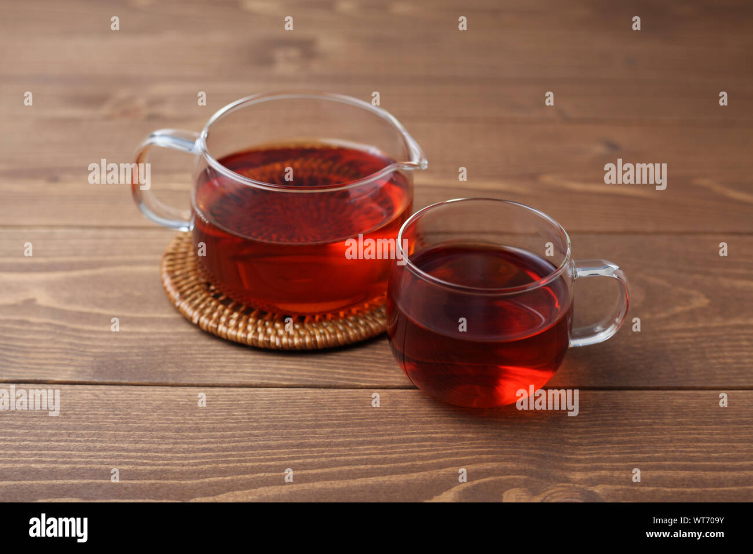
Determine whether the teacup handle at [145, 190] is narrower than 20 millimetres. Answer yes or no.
No

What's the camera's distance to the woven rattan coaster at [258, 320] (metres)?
0.588 metres

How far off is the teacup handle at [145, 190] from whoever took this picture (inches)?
24.1 inches

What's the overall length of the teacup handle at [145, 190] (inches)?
2.0 inches

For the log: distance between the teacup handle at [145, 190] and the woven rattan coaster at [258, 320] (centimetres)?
9.4 centimetres

